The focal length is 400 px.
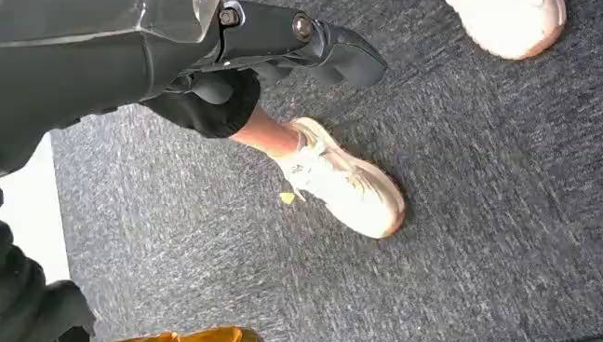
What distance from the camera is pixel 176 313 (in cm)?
89.8

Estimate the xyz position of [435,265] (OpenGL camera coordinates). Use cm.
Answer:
(18.9, -13.3, -56.9)

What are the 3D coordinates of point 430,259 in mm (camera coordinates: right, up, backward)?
(182, -126, -574)

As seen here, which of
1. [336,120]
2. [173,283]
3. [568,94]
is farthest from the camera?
[173,283]

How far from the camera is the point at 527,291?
1.642 feet

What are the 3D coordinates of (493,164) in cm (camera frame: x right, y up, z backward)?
(24.9, 0.8, -53.1)

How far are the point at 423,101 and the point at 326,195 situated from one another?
0.196m

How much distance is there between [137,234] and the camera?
983 mm

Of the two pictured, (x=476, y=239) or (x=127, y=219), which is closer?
(x=476, y=239)

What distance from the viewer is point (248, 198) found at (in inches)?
30.68

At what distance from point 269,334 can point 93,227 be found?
25.75 inches

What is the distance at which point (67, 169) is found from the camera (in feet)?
3.897

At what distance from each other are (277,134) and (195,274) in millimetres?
462

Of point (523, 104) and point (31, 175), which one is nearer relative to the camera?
point (523, 104)

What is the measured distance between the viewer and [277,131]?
1.792 ft

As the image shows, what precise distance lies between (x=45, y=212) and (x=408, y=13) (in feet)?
3.786

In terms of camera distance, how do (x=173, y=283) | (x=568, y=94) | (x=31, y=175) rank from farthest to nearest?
(x=31, y=175) > (x=173, y=283) > (x=568, y=94)

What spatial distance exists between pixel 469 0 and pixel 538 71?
122mm

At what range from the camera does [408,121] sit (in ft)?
1.976

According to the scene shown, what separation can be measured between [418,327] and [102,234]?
0.871 metres

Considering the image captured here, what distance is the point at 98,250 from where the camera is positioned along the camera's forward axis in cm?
108.7

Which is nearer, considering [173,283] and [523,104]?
[523,104]

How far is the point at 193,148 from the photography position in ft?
2.866
